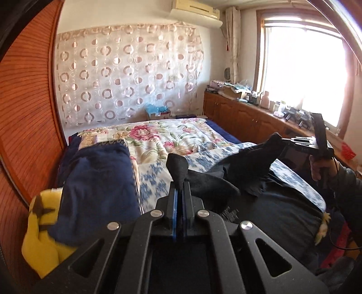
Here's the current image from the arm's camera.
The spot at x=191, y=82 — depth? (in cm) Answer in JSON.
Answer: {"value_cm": 204.8}
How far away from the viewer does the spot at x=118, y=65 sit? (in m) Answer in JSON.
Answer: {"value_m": 1.502}
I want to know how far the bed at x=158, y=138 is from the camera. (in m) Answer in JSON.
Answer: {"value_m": 1.146}
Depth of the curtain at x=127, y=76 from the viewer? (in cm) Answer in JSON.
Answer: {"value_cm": 164.7}
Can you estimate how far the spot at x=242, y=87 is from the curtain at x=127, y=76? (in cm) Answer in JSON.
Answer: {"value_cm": 166.4}
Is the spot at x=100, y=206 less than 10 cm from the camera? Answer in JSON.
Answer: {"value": false}
